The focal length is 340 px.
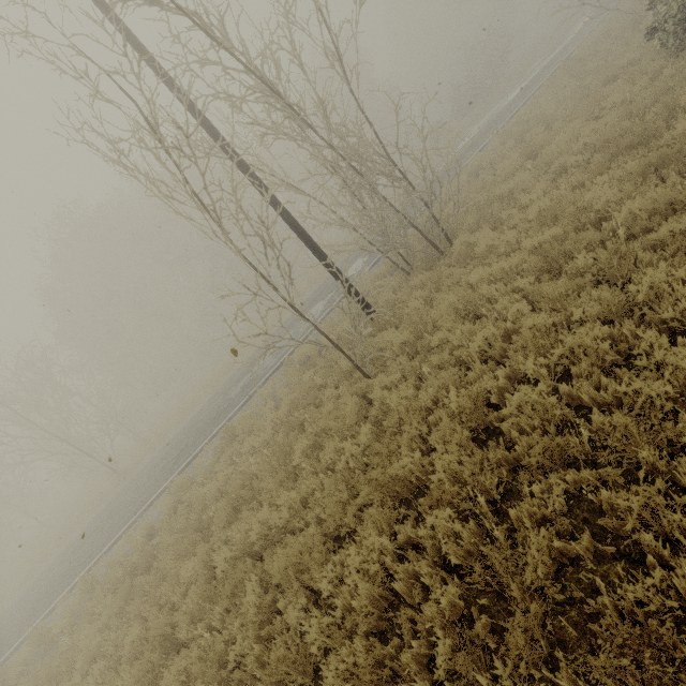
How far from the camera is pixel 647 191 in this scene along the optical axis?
20.6ft

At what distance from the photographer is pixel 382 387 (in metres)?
7.37

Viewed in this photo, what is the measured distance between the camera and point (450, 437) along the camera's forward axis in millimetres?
4941

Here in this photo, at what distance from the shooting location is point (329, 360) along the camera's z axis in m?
11.1

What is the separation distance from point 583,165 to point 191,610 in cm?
1284

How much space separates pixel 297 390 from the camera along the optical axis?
1065 centimetres

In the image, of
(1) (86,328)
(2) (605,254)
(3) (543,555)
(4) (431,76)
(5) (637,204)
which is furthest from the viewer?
(4) (431,76)

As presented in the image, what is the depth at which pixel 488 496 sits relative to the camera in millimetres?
4258

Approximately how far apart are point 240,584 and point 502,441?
485cm

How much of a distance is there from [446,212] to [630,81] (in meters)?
6.21

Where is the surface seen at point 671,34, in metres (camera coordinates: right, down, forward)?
(9.16, -8.59, 9.56)

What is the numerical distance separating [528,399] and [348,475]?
10.9 feet

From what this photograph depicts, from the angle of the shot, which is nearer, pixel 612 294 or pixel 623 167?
pixel 612 294

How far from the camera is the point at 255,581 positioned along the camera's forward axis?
5484mm

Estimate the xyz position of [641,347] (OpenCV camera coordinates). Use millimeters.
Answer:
(3529, 57, 4055)

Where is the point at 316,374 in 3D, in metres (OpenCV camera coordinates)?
(-0.81, 0.97, 10.56)

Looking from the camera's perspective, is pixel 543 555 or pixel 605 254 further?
pixel 605 254

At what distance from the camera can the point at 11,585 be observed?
2041 centimetres

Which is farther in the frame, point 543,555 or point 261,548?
point 261,548

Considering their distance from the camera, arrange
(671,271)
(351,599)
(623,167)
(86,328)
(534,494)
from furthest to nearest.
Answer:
(86,328) > (623,167) > (671,271) > (351,599) > (534,494)

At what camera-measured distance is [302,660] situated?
4.18 meters
